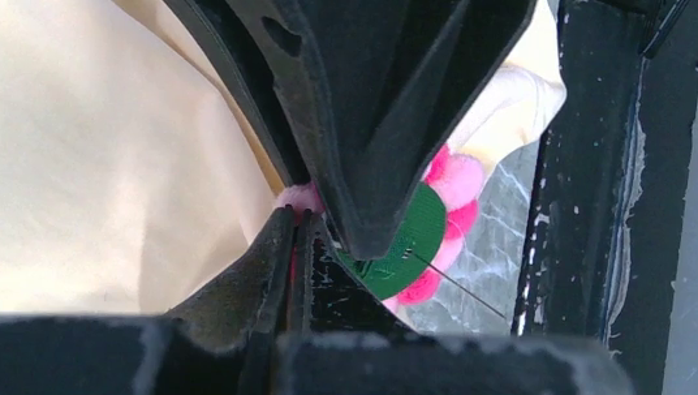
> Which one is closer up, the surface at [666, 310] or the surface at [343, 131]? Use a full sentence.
Depth-wise, of the surface at [666, 310] and the surface at [343, 131], the nearer is the surface at [343, 131].
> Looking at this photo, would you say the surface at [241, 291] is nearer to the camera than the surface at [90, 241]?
yes
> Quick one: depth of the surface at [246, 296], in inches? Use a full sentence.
The z-distance from the camera to the surface at [246, 296] is 3.5 inches.
